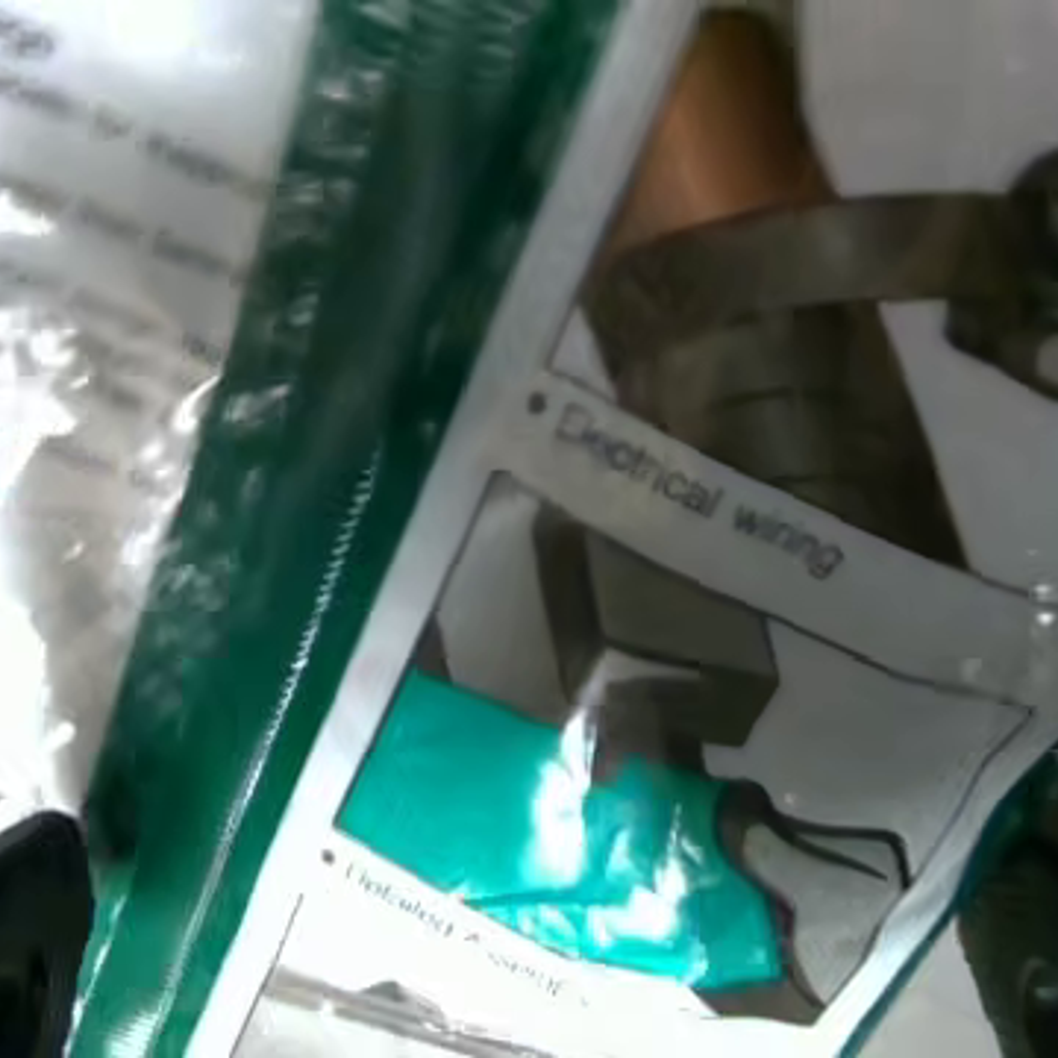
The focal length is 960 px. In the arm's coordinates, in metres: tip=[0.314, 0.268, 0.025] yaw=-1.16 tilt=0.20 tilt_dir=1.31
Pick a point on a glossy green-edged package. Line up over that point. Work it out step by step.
Glossy green-edged package: at (750, 589)
Going straight down, the gripper lands at: (508, 868)
Offset right in the image ≈ 0.021 m
Offset up in the image ≈ 0.032 m
Image right, in the arm's axes = (cos(yaw), sin(yaw)) = (cos(-1.16), sin(-1.16)) = (0.399, -0.917)
Image up, in the arm's axes = (-sin(yaw), cos(yaw)) = (0.917, 0.399)
Move = offset right * image right + offset up * image up = 0.021 * (0.399, -0.917) + 0.032 * (0.917, 0.399) = (0.038, -0.006) m
Target = tip + move = (0.314, 0.268) + (0.038, -0.006) = (0.352, 0.262) m
Distance to move = sqrt(0.038^2 + (-0.006)^2) = 0.038 m
Already lined up (within 0.02 m)? 0.038 >= 0.02, so no
